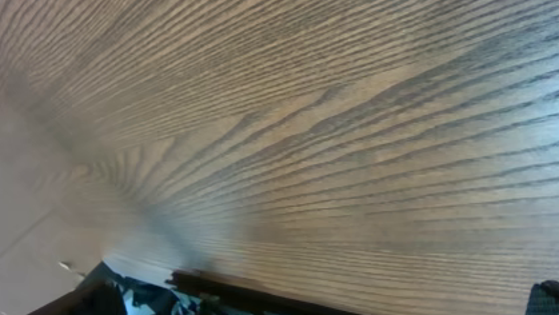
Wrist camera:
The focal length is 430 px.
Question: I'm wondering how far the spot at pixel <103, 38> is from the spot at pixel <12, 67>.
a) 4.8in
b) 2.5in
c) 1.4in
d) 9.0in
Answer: d) 9.0in

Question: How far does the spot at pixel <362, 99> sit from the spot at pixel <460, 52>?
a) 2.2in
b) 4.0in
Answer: a) 2.2in

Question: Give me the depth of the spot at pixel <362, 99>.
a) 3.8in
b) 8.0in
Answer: b) 8.0in

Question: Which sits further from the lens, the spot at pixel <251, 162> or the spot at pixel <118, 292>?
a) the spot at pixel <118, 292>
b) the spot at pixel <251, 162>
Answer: b) the spot at pixel <251, 162>

